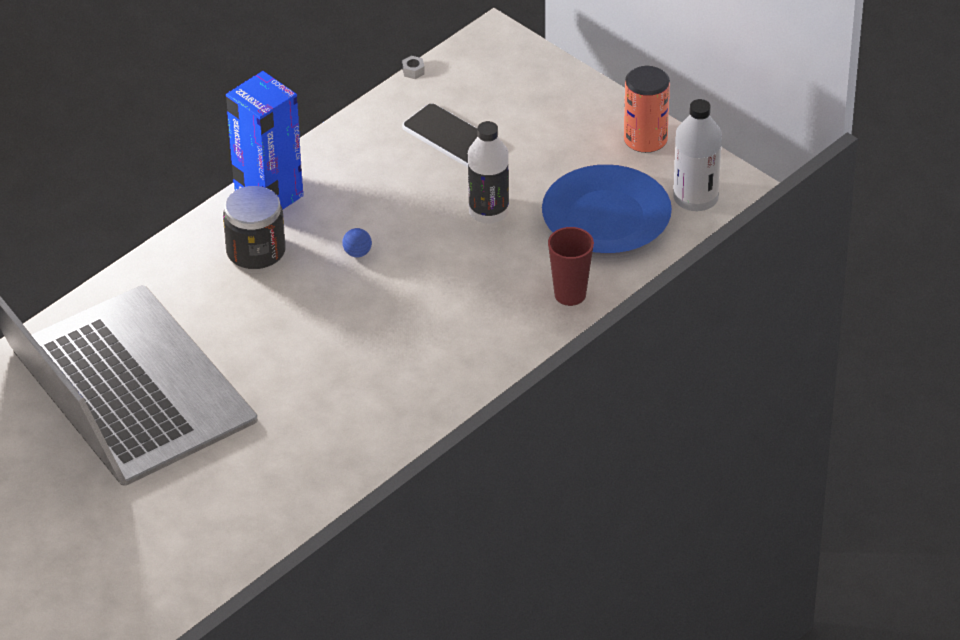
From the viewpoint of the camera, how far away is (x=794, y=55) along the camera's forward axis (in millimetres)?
4984

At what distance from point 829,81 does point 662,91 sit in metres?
0.253

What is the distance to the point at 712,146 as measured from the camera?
482.7 centimetres

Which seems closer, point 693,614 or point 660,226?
point 660,226

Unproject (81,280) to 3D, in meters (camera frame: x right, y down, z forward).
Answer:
(-0.736, -0.073, 6.161)

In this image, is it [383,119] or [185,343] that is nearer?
[185,343]

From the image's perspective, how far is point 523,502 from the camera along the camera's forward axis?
4589 millimetres

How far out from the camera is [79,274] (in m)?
6.172

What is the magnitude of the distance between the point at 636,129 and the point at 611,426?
53.0 centimetres

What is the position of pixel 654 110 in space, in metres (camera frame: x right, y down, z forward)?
(0.258, -0.310, 4.939)

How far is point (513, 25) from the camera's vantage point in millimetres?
5215

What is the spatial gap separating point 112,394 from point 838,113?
117.5cm

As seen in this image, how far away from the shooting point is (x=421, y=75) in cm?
513.1

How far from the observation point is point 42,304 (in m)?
6.118

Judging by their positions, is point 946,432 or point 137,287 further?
point 946,432

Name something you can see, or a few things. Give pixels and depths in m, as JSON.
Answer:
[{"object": "box", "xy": [265, 137], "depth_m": 4.800}, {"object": "plate", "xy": [609, 206], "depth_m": 4.914}]

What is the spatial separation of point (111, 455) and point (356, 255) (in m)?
0.546

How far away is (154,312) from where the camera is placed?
4758 mm
